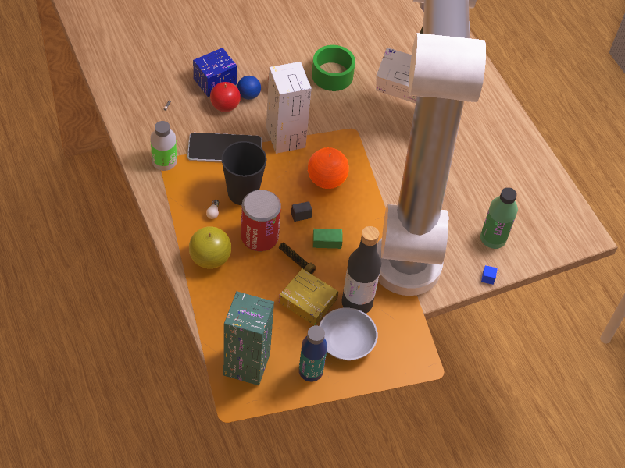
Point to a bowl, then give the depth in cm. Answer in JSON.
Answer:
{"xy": [349, 334], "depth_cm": 211.8}

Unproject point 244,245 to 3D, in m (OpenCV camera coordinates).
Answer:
(-0.132, 0.022, 2.221)

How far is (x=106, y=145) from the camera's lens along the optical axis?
10.786 feet

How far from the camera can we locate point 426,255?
2.089m

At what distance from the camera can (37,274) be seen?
303.1 cm

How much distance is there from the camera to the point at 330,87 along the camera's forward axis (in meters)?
2.457

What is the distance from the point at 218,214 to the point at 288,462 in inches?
31.91

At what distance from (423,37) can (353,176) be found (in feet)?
1.765

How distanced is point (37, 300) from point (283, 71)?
3.665 feet

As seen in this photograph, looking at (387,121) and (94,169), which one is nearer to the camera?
(387,121)

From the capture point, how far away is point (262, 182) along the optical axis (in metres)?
2.311

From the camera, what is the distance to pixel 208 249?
2128 millimetres

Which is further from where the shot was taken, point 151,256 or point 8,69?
point 8,69

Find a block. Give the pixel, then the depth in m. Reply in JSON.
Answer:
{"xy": [301, 211], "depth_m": 2.238}

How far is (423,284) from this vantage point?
2.157 metres

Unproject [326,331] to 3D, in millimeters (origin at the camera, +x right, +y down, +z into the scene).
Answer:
(25, 182, 2111)

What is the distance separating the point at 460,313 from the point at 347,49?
90.3 centimetres

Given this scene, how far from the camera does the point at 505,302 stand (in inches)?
121.25
